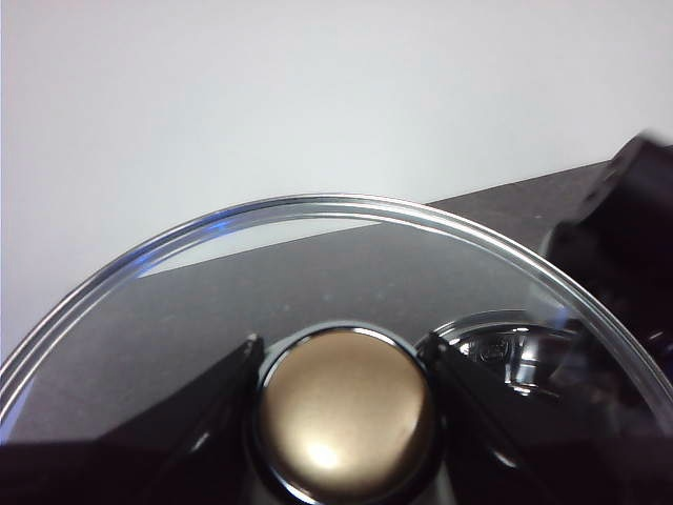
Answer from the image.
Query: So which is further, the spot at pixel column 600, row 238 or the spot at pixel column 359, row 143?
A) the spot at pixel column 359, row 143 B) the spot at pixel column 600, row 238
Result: A
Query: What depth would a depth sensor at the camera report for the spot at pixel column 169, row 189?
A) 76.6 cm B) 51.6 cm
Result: A
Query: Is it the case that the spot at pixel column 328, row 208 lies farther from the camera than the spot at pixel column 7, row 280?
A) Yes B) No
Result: B
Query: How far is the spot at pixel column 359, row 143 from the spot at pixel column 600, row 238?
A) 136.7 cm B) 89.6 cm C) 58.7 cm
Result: C
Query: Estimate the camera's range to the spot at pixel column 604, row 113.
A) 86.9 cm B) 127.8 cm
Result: A
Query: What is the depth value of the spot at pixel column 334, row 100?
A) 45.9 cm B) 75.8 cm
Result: B
